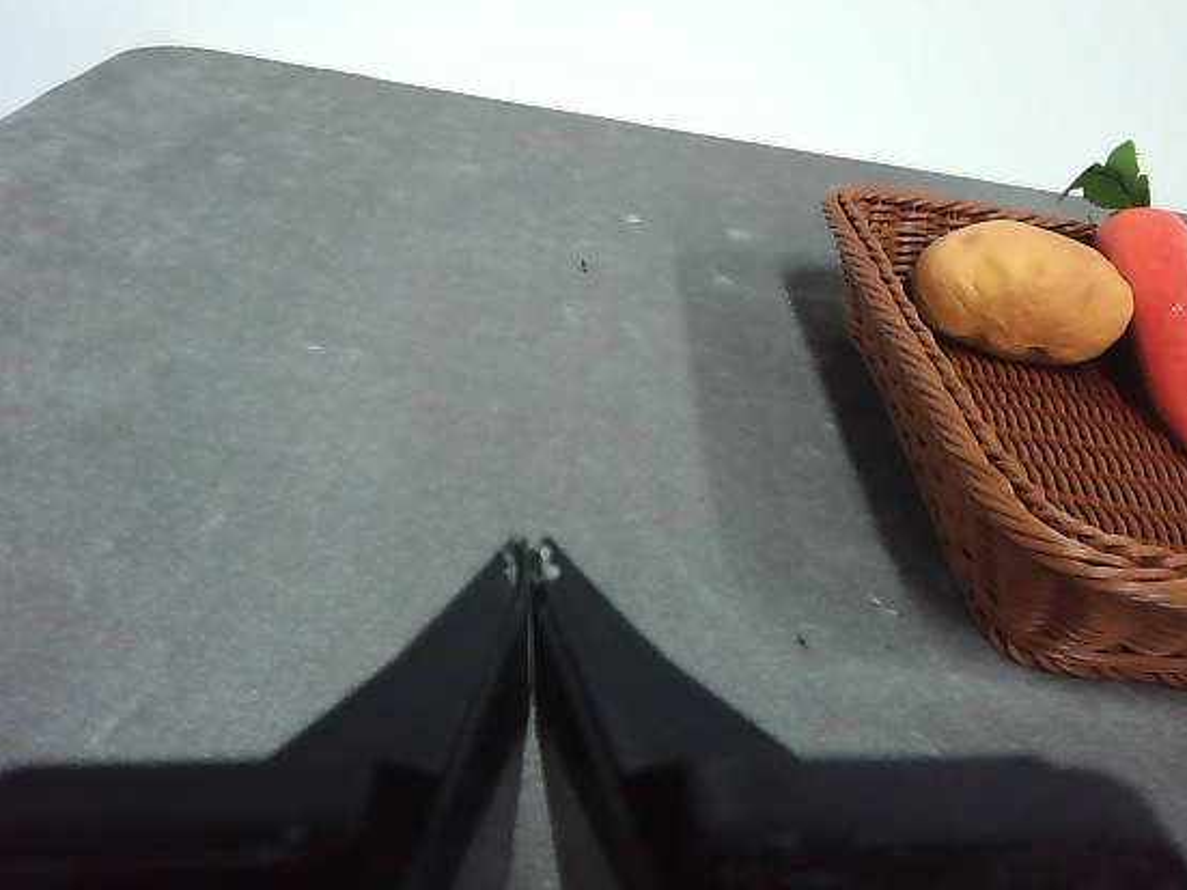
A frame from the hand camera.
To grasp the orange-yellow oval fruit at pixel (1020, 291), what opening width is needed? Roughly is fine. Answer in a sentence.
The orange-yellow oval fruit at pixel (1020, 291) has a width of 0.06 m.
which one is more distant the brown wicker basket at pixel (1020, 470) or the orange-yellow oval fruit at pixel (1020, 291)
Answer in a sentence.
Out of the brown wicker basket at pixel (1020, 470) and the orange-yellow oval fruit at pixel (1020, 291), the one further from the camera is the orange-yellow oval fruit.
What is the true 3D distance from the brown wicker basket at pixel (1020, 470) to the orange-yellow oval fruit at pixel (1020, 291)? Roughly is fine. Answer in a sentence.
distance from the brown wicker basket at pixel (1020, 470) to the orange-yellow oval fruit at pixel (1020, 291) is roughly 0.19 m
